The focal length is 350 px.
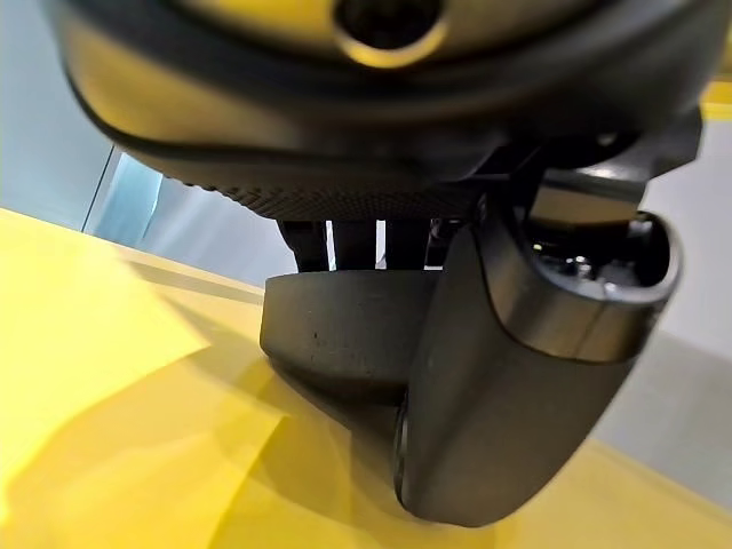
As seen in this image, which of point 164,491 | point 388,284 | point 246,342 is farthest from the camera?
point 246,342

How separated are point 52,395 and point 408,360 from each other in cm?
8.5

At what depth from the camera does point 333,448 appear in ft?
0.345

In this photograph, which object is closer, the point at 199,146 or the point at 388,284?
the point at 199,146

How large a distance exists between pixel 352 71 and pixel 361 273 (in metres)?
0.068

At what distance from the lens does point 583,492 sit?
0.156 m

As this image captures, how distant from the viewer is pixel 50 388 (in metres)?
0.081

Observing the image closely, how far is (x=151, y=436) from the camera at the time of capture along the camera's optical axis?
3.17 inches

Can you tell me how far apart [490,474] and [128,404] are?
0.087m

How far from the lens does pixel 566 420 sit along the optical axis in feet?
0.202

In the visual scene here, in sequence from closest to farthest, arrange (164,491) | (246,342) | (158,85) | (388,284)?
(158,85) → (164,491) → (388,284) → (246,342)

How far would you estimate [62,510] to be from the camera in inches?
2.20

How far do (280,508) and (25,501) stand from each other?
0.141 feet

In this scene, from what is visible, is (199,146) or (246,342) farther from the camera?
(246,342)

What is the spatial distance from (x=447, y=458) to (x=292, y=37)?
7.5 cm

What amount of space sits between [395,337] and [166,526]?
6.3 cm

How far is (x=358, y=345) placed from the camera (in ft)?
0.353

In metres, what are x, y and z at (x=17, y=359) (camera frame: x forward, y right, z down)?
(0.086, -0.091, 0.017)

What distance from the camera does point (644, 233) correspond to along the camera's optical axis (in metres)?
0.058

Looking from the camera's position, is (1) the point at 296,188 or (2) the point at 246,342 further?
(2) the point at 246,342

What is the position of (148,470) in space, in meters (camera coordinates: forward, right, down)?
(0.071, -0.048, 0.036)

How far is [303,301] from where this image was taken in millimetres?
124

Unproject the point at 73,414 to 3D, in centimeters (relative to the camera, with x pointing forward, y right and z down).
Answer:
(7.7, -6.8, 2.7)
